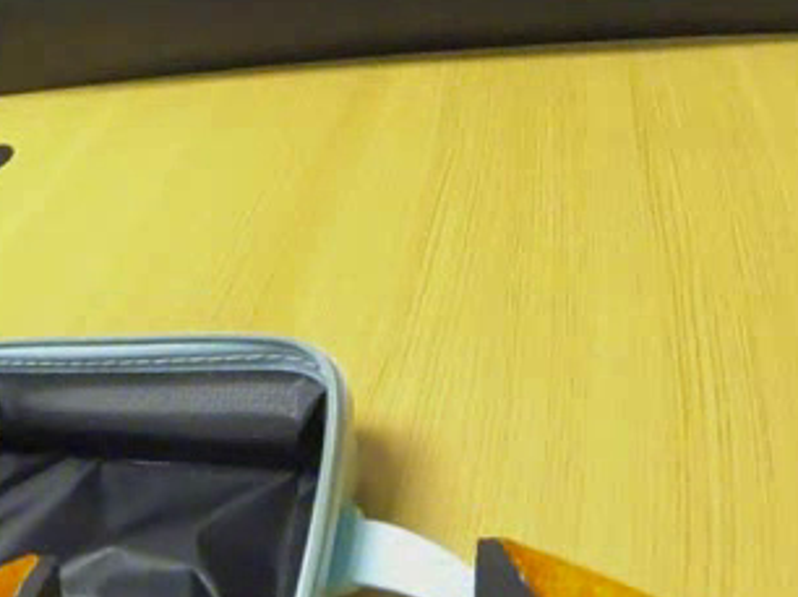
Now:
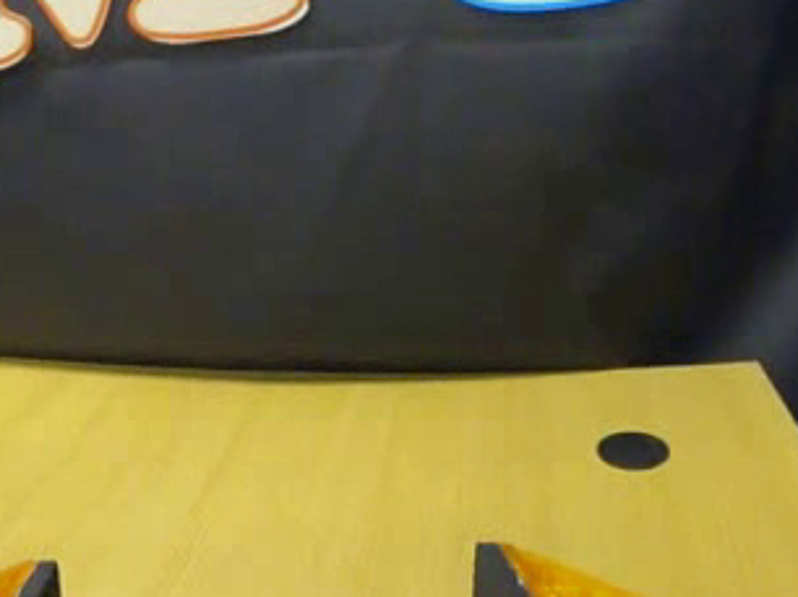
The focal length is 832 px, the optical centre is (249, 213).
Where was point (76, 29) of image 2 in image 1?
out of view
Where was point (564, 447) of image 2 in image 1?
out of view
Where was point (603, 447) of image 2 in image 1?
out of view
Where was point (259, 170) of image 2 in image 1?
out of view
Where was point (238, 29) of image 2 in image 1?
out of view
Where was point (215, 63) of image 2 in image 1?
out of view
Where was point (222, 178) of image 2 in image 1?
out of view
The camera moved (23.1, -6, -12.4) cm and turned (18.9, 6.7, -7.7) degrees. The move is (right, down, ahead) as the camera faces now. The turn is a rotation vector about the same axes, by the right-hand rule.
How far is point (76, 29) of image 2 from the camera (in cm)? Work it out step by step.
In image 1: out of view, so can't triangulate
Estimated depth ≈ 72.1 cm
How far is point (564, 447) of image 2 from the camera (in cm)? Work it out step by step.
In image 1: out of view, so can't triangulate
Estimated depth ≈ 58.2 cm
